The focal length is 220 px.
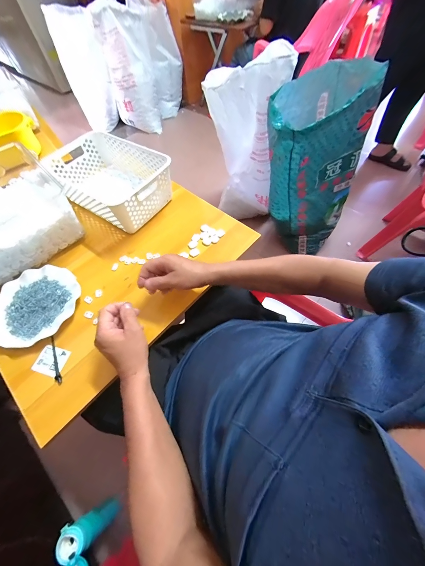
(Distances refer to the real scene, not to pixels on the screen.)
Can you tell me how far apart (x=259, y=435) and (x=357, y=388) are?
0.328 feet

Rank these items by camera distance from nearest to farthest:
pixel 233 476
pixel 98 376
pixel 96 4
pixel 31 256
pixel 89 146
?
1. pixel 233 476
2. pixel 98 376
3. pixel 31 256
4. pixel 89 146
5. pixel 96 4

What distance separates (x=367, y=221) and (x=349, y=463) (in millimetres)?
1504

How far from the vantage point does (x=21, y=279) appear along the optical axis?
0.506m

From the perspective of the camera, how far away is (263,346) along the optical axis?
1.056 feet

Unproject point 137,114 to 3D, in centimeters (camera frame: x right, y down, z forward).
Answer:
(-57.6, -129.6, 169.4)

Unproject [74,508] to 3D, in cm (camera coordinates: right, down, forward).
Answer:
(-43.1, 70.4, 68.8)

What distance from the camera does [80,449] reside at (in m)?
0.820

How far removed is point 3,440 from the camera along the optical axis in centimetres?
66.6

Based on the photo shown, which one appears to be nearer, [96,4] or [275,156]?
[275,156]

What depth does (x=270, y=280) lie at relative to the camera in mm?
417

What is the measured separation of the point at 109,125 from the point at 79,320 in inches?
73.92

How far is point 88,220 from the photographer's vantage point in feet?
2.032

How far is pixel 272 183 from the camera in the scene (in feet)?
2.775

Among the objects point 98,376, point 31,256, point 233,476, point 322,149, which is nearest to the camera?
point 233,476

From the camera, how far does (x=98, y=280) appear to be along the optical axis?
0.513 meters

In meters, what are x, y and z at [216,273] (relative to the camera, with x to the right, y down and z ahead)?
(0.008, -0.018, 0.404)

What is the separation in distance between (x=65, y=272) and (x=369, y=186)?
1700 millimetres

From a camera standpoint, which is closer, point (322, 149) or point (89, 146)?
point (89, 146)

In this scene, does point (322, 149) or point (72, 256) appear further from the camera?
point (322, 149)

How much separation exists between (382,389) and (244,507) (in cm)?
14.5

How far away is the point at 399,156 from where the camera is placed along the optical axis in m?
1.388

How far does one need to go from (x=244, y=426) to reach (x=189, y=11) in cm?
234.8
